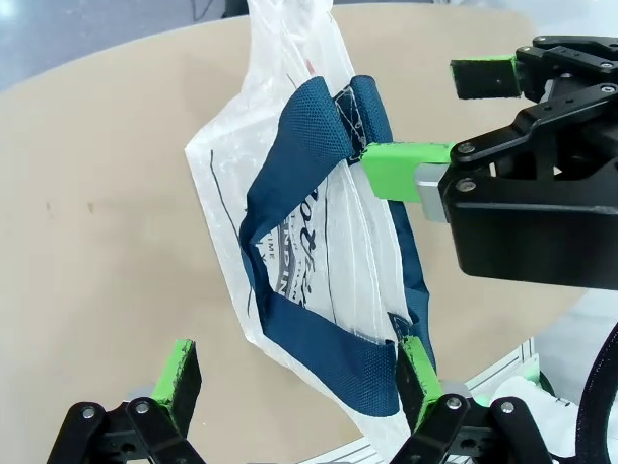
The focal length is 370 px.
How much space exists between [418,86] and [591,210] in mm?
485

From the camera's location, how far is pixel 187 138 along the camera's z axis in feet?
1.311

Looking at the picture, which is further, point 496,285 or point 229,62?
point 496,285

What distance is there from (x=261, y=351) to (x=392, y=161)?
1.193ft

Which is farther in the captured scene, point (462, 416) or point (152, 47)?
point (152, 47)

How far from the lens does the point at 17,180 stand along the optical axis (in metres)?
0.330

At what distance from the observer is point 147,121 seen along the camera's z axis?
38.3cm

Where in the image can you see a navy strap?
(326, 356)

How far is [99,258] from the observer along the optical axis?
1.213 feet

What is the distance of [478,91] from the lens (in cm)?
18.1

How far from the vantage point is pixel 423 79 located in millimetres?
508

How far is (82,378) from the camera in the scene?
361 mm

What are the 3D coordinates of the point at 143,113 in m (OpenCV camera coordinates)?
(-0.190, -0.138, 0.381)

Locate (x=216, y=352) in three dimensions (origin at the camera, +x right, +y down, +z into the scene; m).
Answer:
(-0.111, 0.146, 0.419)

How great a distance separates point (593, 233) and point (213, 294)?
39.3 cm

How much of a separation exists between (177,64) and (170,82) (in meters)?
0.025

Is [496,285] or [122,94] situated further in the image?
[496,285]

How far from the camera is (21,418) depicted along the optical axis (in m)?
0.327
